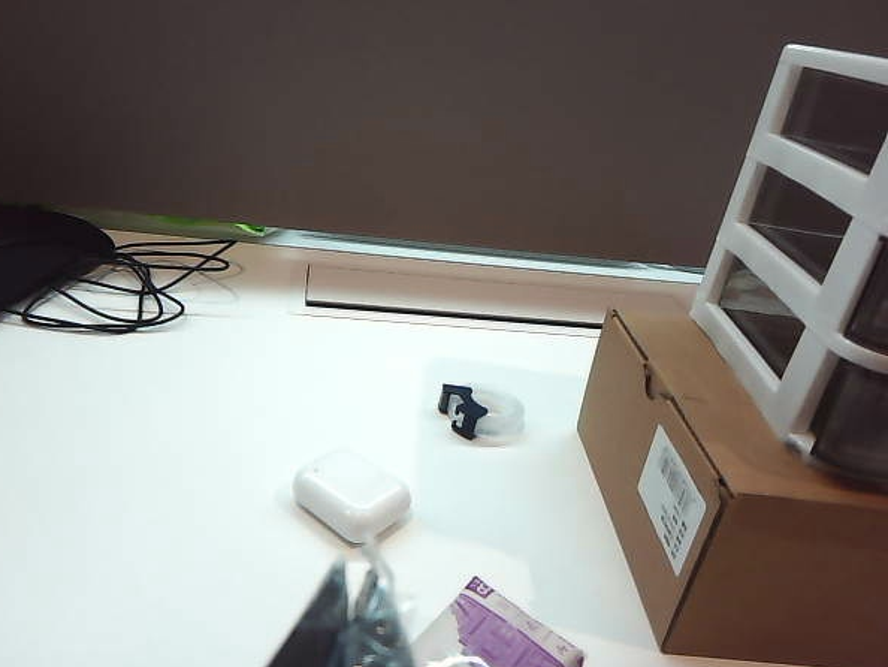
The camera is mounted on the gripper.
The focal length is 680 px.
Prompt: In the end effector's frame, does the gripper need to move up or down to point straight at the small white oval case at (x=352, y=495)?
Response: Down.

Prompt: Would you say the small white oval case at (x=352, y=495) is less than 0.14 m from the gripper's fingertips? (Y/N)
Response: N.

